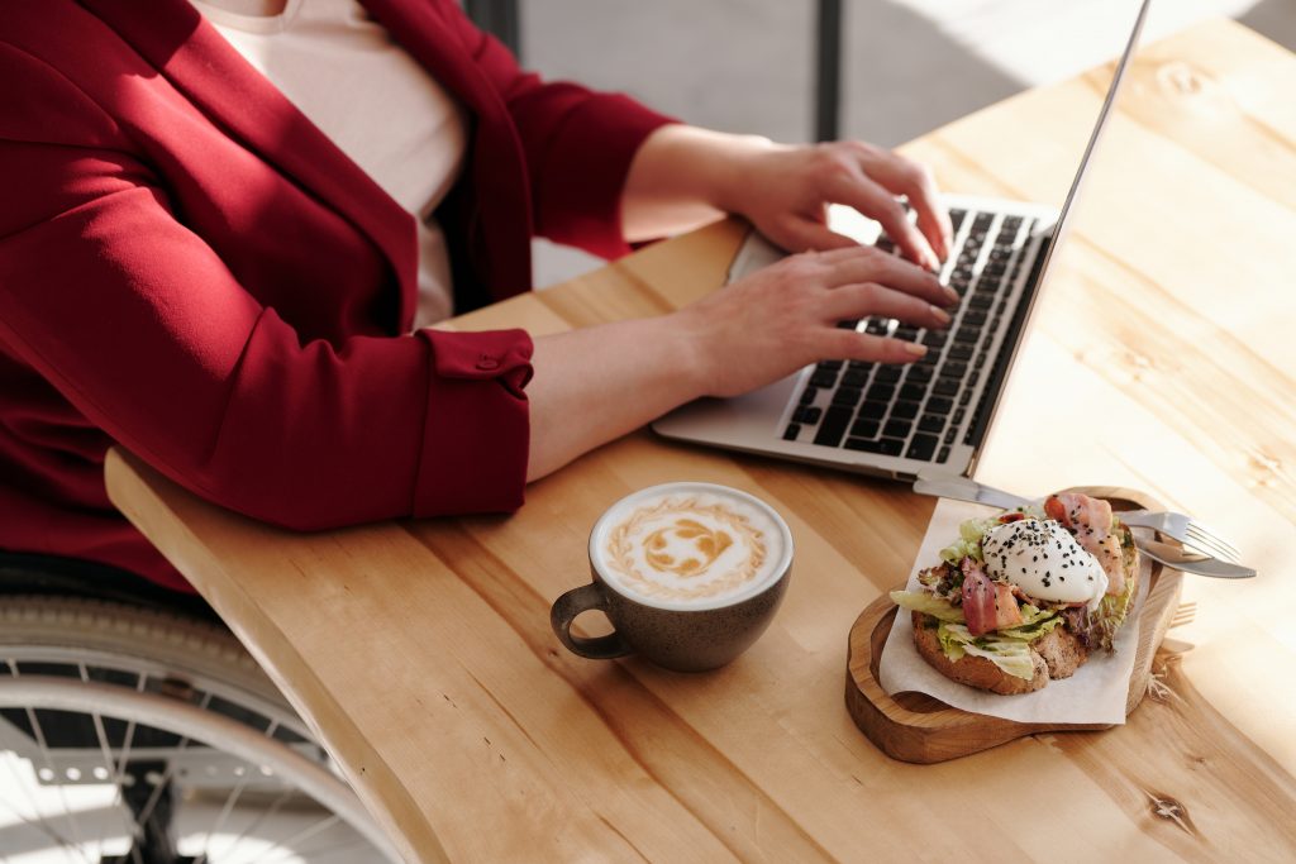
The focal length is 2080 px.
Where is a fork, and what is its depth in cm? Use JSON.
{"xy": [1134, 519], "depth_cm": 106.1}
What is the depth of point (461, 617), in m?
1.052
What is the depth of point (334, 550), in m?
1.094
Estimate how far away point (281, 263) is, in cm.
120.9
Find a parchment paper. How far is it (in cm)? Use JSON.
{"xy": [1035, 706], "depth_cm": 97.6}
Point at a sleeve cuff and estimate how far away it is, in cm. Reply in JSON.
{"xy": [475, 424], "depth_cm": 110.3}
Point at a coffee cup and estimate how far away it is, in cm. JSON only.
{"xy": [682, 576], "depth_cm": 100.0}
